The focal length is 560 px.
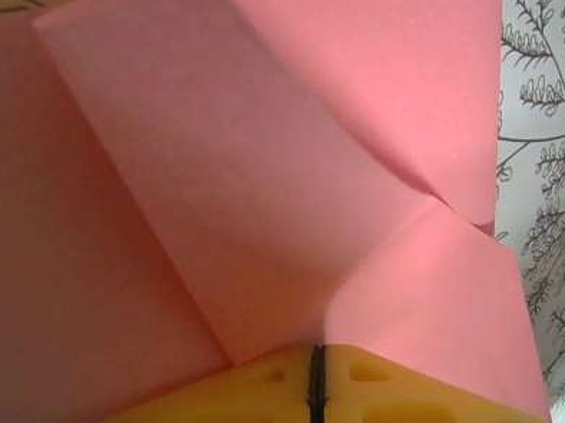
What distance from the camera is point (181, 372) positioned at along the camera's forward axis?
80 mm

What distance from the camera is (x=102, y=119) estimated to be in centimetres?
6.0

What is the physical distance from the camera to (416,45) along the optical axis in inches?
3.24

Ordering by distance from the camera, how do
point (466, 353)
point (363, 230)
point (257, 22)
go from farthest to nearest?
point (466, 353) → point (363, 230) → point (257, 22)

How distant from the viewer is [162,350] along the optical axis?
77mm

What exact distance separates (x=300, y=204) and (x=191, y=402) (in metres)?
0.030

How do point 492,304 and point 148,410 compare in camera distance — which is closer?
point 148,410

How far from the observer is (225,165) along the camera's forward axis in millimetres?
71

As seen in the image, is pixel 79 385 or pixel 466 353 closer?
pixel 79 385

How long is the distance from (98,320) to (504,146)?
0.265 feet

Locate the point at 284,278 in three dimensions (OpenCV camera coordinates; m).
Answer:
(0.000, 0.010, 0.085)

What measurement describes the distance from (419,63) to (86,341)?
61mm

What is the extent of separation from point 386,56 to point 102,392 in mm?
60

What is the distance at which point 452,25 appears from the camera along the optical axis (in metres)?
0.085

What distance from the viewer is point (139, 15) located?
5.8cm

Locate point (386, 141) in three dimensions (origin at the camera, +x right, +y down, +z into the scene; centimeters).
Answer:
(1.6, -1.1, 8.6)

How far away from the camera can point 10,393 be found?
2.60 inches

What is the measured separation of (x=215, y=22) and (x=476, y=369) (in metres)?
0.100

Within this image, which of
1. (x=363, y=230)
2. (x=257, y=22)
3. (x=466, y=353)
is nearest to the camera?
(x=257, y=22)

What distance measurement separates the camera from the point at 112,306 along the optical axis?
0.229ft

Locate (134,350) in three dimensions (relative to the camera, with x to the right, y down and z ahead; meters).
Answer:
(-0.019, 0.018, 0.074)

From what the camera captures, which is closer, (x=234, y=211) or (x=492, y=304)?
(x=234, y=211)
